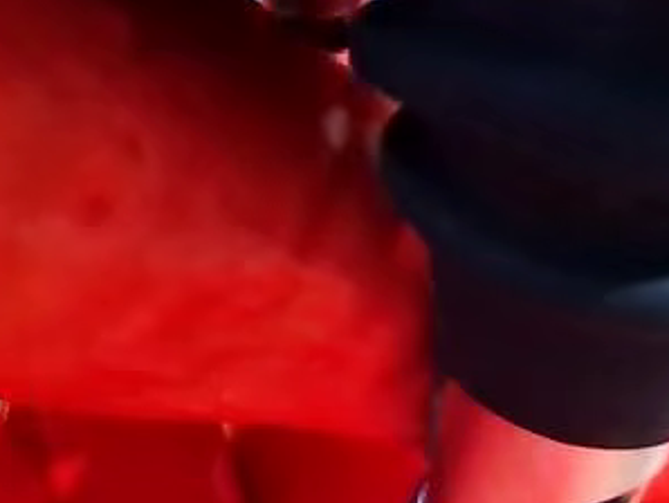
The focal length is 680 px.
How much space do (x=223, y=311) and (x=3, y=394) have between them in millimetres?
25

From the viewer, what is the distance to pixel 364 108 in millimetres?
73

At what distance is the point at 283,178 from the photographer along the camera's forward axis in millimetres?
66

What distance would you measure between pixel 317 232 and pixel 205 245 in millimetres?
11

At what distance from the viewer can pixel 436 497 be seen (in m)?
0.082

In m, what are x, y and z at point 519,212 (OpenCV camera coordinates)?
(0.014, -0.003, 0.056)

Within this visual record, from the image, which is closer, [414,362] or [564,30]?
[564,30]

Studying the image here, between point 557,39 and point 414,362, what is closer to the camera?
point 557,39

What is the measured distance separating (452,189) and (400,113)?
0.40 inches

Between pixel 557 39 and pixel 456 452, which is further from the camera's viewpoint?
pixel 456 452

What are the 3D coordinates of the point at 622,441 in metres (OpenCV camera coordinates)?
(0.028, 0.018, 0.067)

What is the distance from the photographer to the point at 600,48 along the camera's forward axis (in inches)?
1.85

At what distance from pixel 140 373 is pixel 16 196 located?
0.023 metres

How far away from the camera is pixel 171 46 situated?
0.062m

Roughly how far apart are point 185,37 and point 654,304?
45 millimetres

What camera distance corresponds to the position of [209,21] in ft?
0.212

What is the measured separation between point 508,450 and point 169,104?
48 millimetres

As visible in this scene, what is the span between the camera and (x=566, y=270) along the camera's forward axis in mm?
55

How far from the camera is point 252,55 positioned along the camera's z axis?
6.7 cm

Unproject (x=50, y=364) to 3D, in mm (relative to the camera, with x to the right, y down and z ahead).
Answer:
(-28, 11, 65)

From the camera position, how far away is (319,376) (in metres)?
0.075
